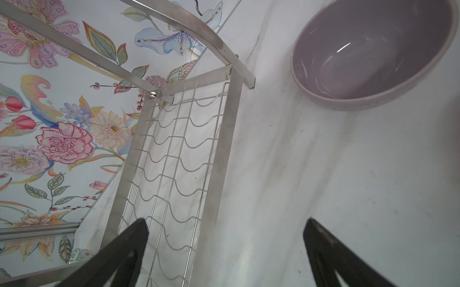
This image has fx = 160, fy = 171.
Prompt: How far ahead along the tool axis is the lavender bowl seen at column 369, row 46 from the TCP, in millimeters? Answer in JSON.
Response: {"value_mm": 140}

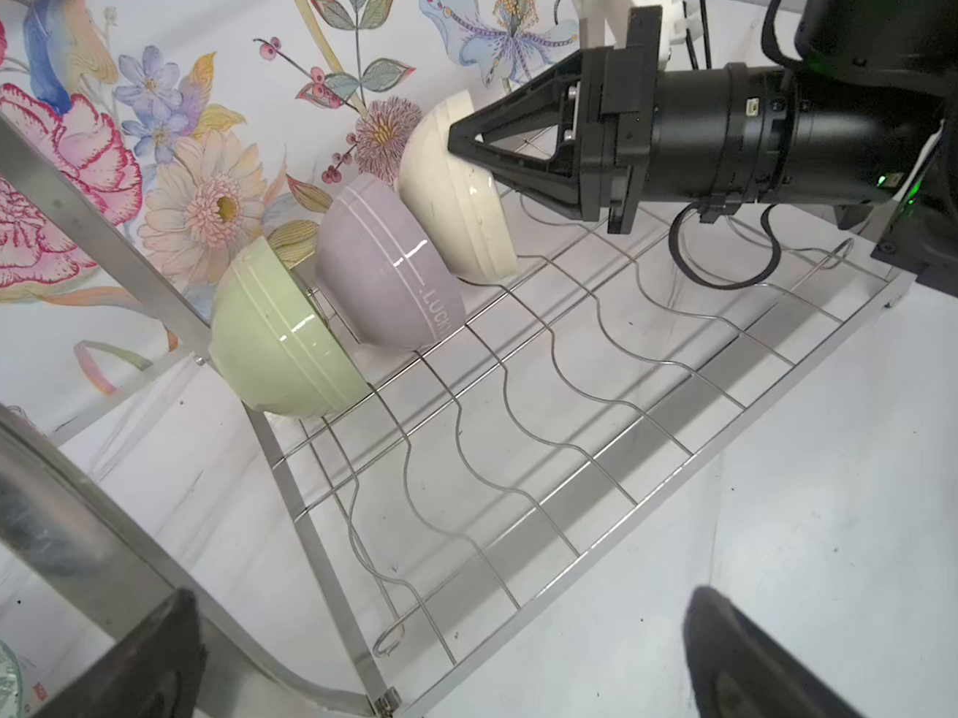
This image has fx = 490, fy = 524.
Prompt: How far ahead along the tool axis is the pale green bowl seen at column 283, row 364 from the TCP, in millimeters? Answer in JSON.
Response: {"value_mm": 177}

